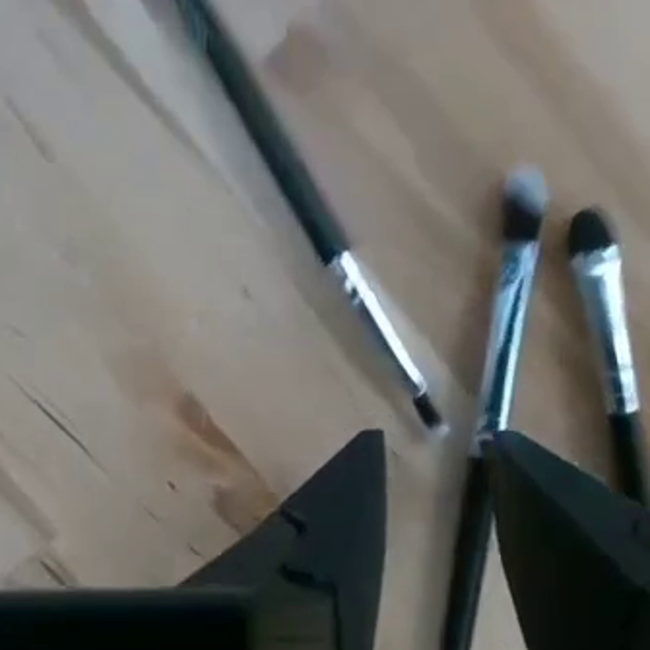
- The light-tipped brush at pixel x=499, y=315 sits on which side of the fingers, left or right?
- That's right.
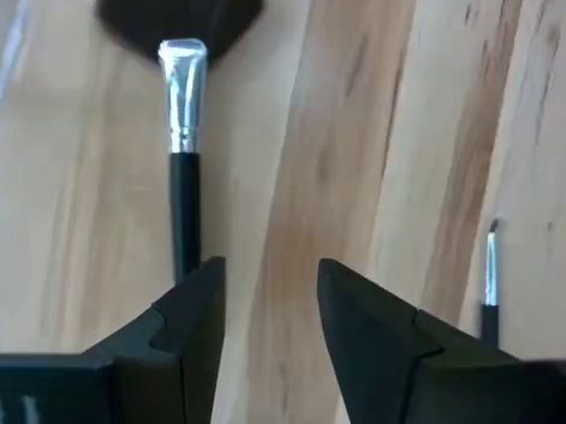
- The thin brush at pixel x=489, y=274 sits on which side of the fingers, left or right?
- That's right.
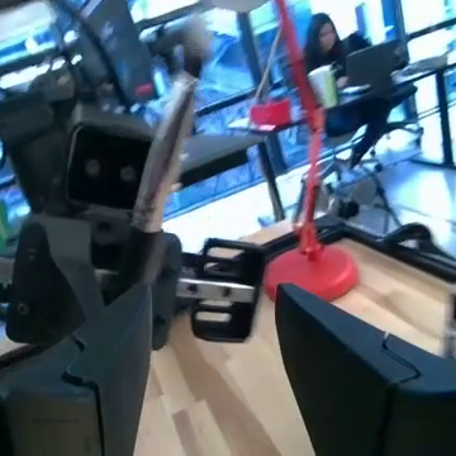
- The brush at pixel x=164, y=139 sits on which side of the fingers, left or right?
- That's left.
